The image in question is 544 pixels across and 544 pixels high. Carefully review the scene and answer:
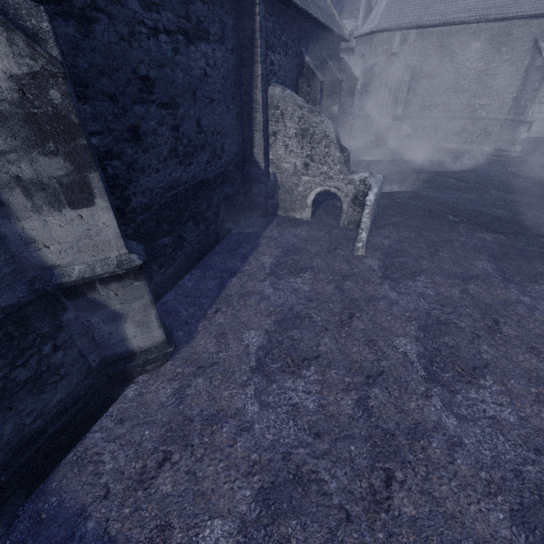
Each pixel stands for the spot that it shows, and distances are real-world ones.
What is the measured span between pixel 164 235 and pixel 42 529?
18.0 ft

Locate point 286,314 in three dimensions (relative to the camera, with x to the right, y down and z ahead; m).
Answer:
(0.37, 1.06, 6.71)

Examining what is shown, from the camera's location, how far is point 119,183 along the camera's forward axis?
5473 millimetres

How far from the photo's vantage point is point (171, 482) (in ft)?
12.9

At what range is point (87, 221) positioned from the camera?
3.86 metres

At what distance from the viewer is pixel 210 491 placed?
151 inches

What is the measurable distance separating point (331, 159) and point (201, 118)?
4628 mm

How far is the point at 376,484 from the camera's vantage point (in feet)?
12.6

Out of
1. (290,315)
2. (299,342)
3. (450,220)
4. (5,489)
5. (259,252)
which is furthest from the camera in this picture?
(450,220)

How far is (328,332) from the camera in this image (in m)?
6.21

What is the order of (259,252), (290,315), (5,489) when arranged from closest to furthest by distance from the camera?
(5,489), (290,315), (259,252)

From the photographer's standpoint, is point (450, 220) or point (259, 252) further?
point (450, 220)

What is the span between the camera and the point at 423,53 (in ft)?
61.9

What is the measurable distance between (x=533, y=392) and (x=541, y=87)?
20759 mm

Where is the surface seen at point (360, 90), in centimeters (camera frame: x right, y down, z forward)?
(683, -1395, 2091)

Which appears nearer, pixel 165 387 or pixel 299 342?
pixel 165 387

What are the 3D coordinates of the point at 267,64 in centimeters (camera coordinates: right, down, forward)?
(-15, -688, 901)

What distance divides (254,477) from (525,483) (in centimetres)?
383

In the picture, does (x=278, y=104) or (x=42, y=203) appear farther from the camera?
(x=278, y=104)

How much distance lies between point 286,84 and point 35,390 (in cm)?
1210

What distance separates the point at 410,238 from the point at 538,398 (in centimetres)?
609

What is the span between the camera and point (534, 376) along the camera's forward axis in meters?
5.20

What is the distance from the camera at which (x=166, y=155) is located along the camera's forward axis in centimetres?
649
